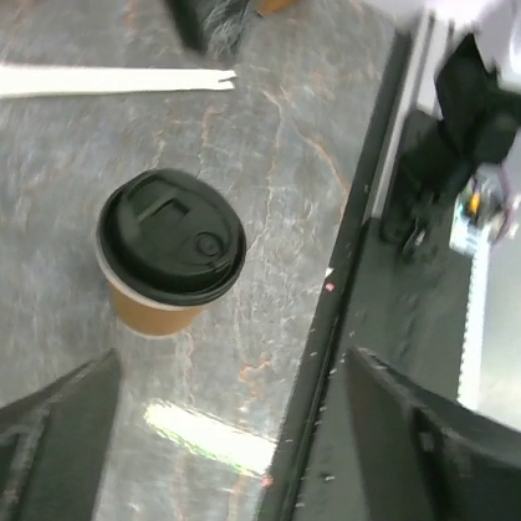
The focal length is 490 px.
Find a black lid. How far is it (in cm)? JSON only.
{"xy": [173, 241], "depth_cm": 27.1}
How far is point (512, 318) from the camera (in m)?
0.462
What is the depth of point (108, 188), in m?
0.405
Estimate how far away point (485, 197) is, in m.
0.522
